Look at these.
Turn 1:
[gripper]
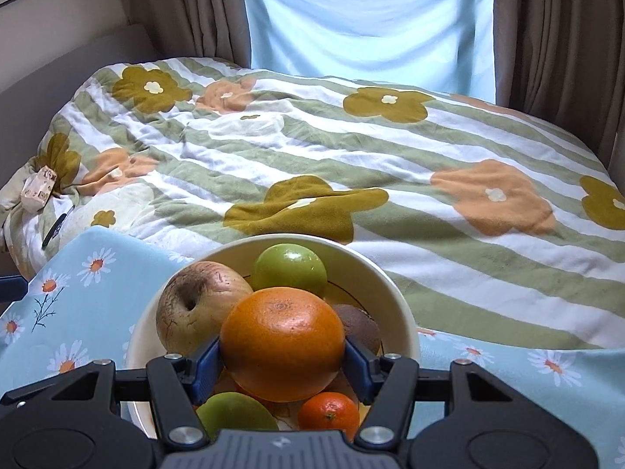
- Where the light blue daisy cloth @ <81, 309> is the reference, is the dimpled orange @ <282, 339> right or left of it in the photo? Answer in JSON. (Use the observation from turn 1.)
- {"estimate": "right"}
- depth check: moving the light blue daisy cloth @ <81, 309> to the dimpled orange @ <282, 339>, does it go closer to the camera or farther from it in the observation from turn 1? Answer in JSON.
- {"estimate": "closer"}
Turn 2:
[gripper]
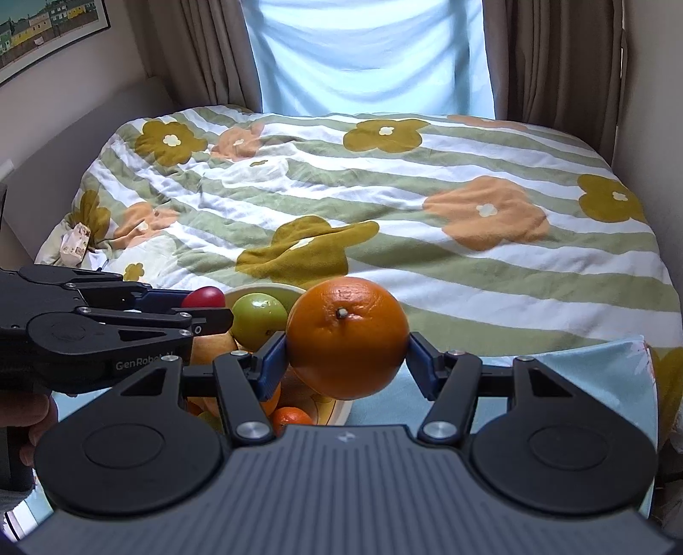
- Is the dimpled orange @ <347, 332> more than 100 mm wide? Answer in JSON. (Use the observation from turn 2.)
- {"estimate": false}
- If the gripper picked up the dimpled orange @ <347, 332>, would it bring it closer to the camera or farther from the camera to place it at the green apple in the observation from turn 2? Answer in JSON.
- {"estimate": "farther"}
